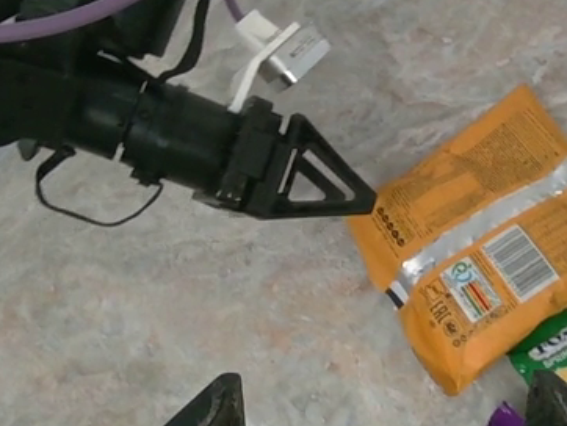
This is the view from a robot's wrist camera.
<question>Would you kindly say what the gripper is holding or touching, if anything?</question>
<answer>Its tip is at the orange packet's edge, possibly touching it.</answer>
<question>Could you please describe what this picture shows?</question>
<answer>A black robotic arm with a pointed gripper reaches toward an orange packet with a barcode on a mottled grey-beige surface, with parts of green and purple wrappers at the lower right.</answer>
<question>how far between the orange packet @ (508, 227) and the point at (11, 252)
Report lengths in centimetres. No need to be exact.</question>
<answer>45 centimetres</answer>
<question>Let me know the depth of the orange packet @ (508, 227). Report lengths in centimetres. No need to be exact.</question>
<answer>38 centimetres</answer>
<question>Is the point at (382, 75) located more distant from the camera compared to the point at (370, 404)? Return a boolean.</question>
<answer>true</answer>
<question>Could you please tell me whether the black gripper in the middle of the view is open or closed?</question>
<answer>It looks closed.</answer>
